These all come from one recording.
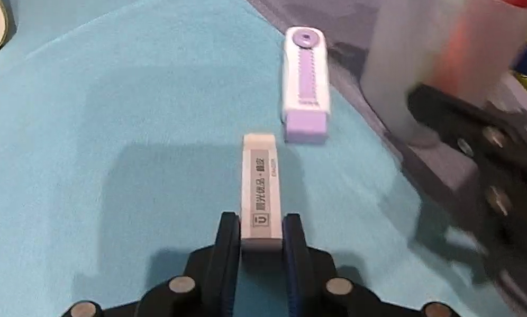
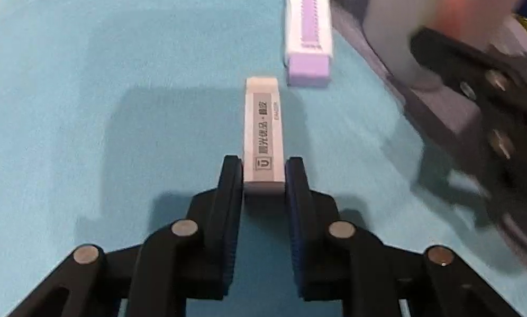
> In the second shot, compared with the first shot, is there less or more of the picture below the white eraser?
More.
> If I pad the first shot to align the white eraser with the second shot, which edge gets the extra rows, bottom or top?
Bottom.
